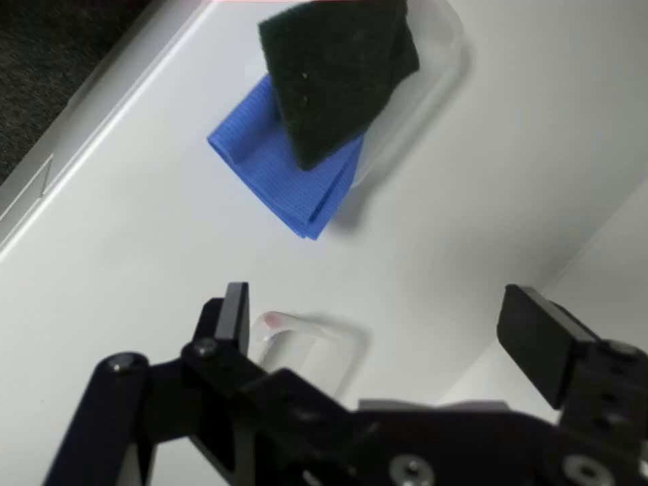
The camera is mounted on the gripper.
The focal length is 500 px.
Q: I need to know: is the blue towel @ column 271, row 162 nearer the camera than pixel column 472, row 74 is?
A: yes
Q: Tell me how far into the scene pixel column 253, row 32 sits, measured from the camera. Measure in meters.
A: I'd estimate 0.398 m.
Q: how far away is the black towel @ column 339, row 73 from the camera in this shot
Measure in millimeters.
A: Roughly 366 mm.
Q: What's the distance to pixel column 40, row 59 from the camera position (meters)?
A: Roughly 1.063 m.
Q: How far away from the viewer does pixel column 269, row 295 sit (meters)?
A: Somewhere near 0.494 m.
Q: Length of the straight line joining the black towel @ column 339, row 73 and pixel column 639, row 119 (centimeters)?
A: They're about 43.1 cm apart.
